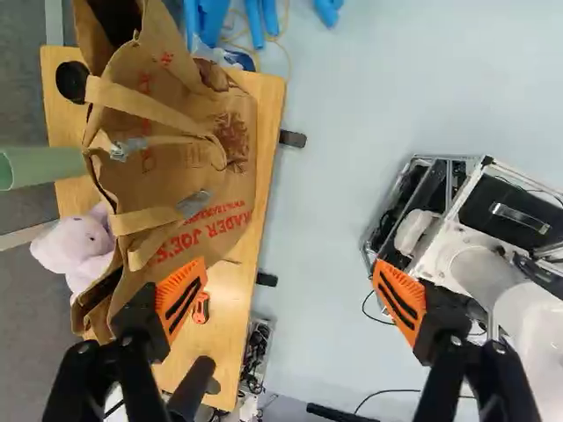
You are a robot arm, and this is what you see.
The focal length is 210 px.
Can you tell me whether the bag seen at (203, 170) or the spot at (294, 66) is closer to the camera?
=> The bag seen at (203, 170) is in front.
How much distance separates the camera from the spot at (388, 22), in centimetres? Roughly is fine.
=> That's 93 centimetres.
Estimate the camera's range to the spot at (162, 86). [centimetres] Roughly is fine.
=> Approximately 24 centimetres.
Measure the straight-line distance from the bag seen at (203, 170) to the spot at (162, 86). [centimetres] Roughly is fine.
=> My estimate is 13 centimetres.
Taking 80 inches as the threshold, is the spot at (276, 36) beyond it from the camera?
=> No.
